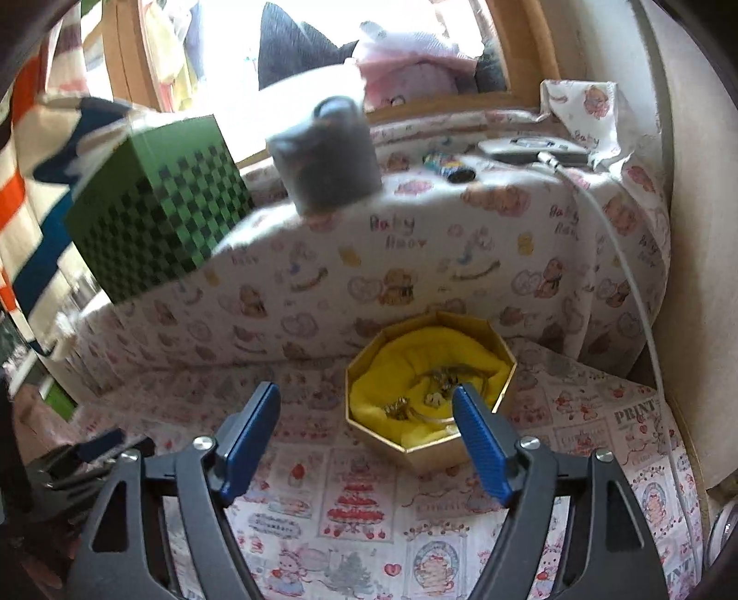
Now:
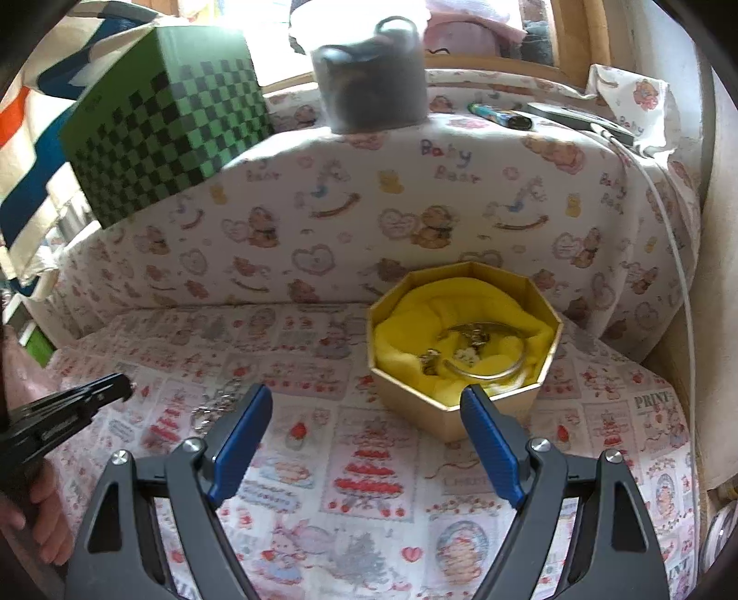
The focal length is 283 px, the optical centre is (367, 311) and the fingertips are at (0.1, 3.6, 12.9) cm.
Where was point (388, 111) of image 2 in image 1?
[341, 187]
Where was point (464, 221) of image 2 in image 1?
[422, 278]
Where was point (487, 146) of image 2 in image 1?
[428, 210]
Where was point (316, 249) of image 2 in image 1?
[300, 317]
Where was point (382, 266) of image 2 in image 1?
[359, 325]
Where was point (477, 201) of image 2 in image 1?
[429, 261]
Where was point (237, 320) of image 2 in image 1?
[243, 379]
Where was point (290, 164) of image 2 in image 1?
[265, 249]
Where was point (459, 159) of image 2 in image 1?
[404, 227]
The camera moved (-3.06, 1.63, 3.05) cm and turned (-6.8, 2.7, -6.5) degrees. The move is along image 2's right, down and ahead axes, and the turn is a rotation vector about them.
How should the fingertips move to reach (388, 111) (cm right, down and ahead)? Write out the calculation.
Same point in image 1: (341, 187)
Lens distortion: too large to triangulate
Depth by eye ≈ 14.9 cm
Right of the camera ≈ 1.4 cm
Down from the camera ≈ -13.0 cm
From the fingertips = (right, down, depth) - fingertips = (1.4, -13.0, 14.9) - (0.1, 3.6, 12.9) = (1.3, -16.6, 2.0) cm
If I closed now, would that point be between the fingertips? no
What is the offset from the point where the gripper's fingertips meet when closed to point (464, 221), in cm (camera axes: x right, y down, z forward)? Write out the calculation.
Same point in image 1: (422, 278)
Lens distortion: too large to triangulate
Depth by eye ≈ 17.8 cm
Right of the camera ≈ 6.6 cm
Down from the camera ≈ -6.2 cm
From the fingertips = (right, down, depth) - fingertips = (6.6, -6.2, 17.8) - (0.1, 3.6, 12.9) = (6.5, -9.8, 4.9) cm
If I closed now, would that point be between the fingertips? no
